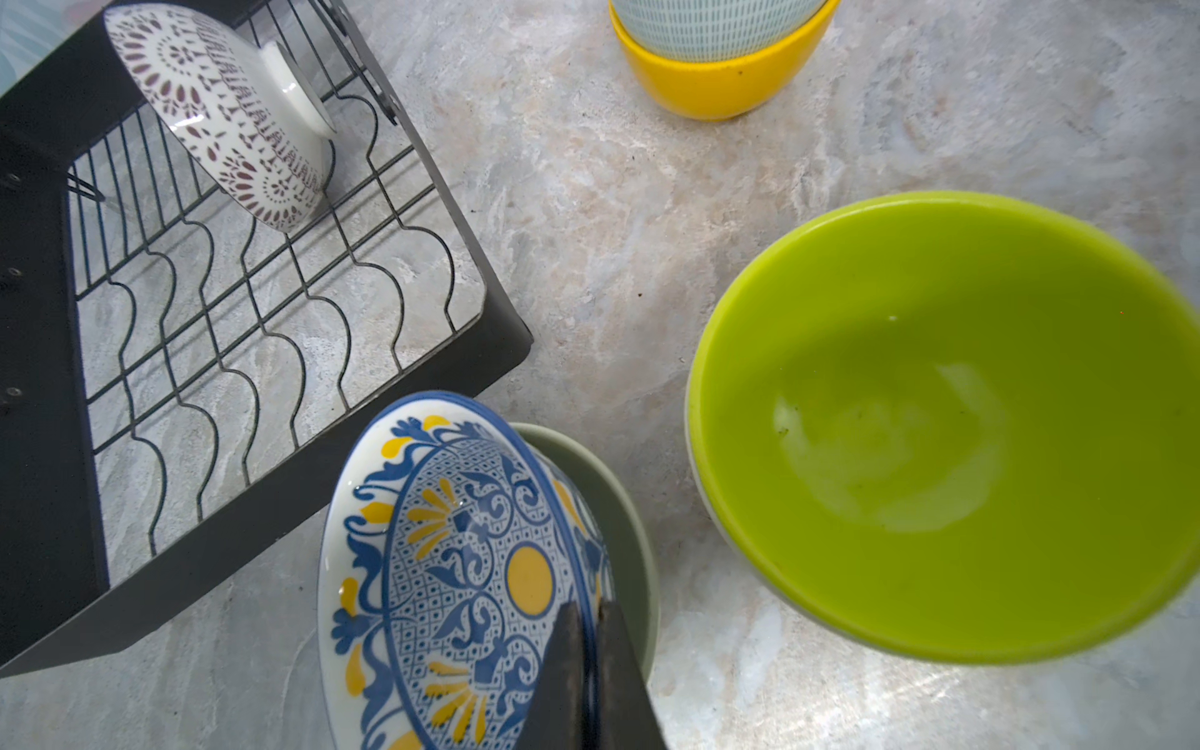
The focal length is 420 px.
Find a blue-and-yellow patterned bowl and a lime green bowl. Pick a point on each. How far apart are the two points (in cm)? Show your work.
Blue-and-yellow patterned bowl: at (464, 545), depth ≈ 15.0 cm
Lime green bowl: at (944, 386), depth ≈ 14.6 cm
Offset in the image plane ≈ 17.7 cm
Depth offset = 15.0 - 14.6 = 0.4 cm
Total distance = √(offset in the image plane² + depth offset²) = √(17.7² + 0.4²) = 17.7 cm
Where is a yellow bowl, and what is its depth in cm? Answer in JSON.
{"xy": [722, 89], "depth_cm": 20.1}
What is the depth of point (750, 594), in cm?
18.2
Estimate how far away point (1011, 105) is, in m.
0.204
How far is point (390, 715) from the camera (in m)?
0.133
